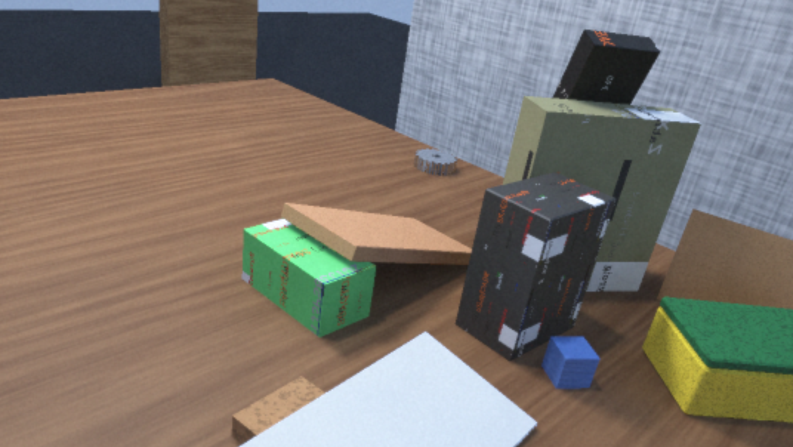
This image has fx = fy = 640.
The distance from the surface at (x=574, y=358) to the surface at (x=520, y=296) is 4 centimetres.
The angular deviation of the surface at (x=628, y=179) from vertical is 0 deg.
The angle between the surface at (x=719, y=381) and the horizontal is 89 deg.
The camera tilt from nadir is 65 deg.
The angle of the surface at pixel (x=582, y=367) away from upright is 0 deg.
